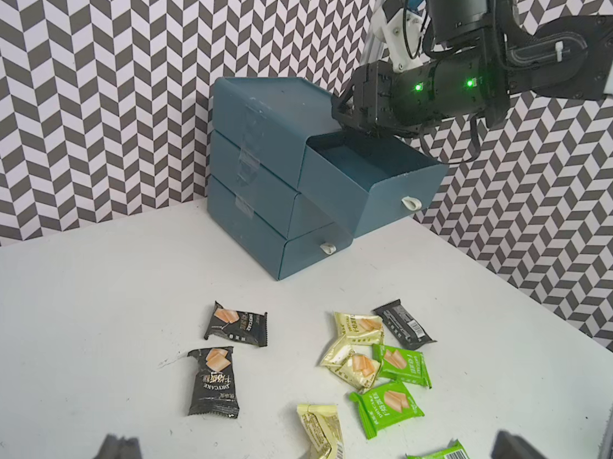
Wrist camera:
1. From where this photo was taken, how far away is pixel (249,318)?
49.9 cm
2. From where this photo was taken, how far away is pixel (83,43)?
46.3 cm
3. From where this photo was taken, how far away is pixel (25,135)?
46.3 cm
